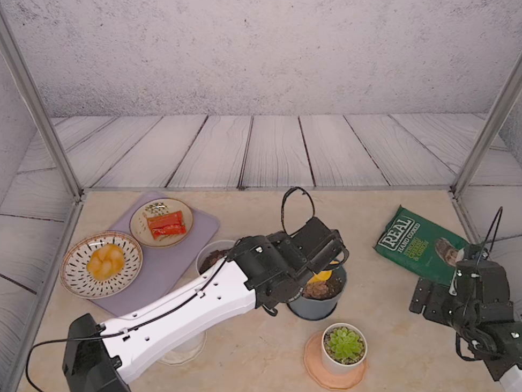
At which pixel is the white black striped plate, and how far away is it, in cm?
(77, 278), 102.0 cm
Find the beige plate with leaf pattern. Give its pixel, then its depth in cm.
(142, 233), 111.7 cm
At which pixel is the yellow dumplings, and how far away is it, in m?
(105, 261), 1.021 m
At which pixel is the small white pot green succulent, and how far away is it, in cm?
(344, 345), 79.9 cm
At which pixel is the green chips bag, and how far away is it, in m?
(423, 247), 1.051 m
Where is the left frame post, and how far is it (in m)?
(63, 161), 1.164 m
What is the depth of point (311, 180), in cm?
125.2
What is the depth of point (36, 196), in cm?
105.7
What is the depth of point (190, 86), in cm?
101.7
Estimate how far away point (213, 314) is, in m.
0.48
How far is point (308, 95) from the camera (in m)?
1.04
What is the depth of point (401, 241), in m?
1.07
